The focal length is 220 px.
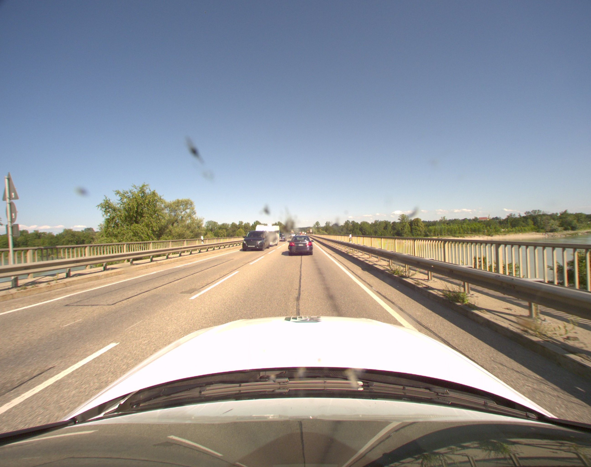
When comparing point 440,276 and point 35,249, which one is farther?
point 35,249

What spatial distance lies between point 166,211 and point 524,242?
24882 mm

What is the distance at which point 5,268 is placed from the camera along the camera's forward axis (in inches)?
217

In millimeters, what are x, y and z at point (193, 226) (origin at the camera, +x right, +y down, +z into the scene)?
(-10850, -548, 22659)

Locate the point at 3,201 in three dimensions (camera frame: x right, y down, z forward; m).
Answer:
(-8.00, -0.82, 5.98)

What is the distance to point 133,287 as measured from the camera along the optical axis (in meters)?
6.49

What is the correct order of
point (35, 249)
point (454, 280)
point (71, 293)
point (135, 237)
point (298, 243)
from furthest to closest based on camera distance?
1. point (135, 237)
2. point (298, 243)
3. point (35, 249)
4. point (71, 293)
5. point (454, 280)

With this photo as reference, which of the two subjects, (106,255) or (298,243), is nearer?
(106,255)

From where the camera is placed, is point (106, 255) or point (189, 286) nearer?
point (189, 286)

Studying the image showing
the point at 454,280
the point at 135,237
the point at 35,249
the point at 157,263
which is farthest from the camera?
the point at 135,237

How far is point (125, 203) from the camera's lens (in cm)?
1668

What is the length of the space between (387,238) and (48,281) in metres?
13.5

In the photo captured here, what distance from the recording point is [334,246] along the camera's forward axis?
20.3 m

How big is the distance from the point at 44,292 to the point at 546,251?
11.9m

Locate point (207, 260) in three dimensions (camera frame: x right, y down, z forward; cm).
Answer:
(-540, 163, 1290)

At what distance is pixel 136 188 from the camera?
17.1 metres

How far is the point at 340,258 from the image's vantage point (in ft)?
40.0

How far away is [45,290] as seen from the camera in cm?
614

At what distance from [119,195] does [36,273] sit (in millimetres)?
12153

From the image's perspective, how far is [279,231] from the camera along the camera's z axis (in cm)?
3203

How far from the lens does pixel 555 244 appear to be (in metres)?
3.98

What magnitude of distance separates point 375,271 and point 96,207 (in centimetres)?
1831

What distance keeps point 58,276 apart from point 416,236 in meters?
13.1
